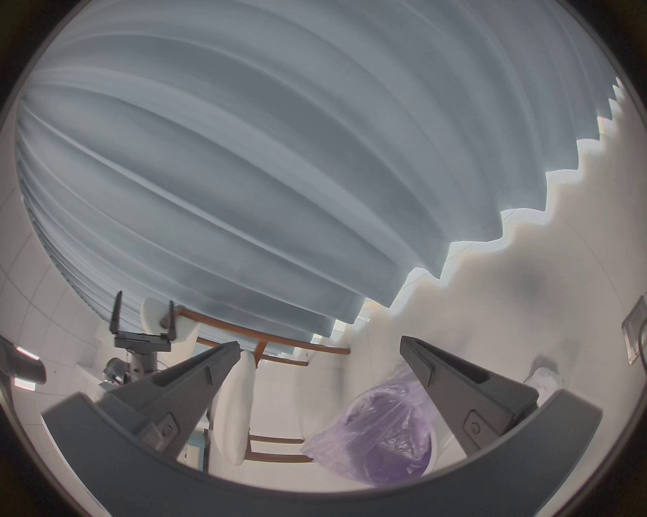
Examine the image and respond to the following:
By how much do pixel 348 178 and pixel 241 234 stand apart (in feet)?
0.864

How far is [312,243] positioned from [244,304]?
15.55 inches

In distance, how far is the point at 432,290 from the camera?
0.523 meters

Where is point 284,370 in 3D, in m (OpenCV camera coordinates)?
(-0.258, 0.752, 1.050)

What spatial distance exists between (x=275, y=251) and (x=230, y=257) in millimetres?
176

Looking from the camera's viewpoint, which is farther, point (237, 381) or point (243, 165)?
point (237, 381)

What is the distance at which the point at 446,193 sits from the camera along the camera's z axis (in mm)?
330

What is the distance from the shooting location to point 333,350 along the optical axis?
65.1 centimetres

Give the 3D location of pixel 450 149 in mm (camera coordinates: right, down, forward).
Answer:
(219, -187, 227)

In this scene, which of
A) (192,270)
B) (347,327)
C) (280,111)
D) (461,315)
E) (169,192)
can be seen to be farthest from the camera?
(347,327)

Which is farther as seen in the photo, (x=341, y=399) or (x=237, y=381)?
(x=341, y=399)

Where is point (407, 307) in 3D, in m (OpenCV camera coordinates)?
(0.303, 0.173, 0.581)

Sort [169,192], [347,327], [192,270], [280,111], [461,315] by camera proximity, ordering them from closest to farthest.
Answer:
1. [280,111]
2. [169,192]
3. [461,315]
4. [192,270]
5. [347,327]

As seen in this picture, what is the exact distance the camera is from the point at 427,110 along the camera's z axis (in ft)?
0.612

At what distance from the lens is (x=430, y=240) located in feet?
1.378

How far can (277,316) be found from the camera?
0.684 m

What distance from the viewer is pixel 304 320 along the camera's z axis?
0.737 m

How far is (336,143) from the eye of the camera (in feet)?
0.921

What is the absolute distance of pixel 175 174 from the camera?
283 millimetres

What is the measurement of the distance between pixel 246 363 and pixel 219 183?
1.685 ft

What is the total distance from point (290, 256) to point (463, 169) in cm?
41.9

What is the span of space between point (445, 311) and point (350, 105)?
579 mm

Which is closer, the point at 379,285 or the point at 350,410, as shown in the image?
the point at 350,410
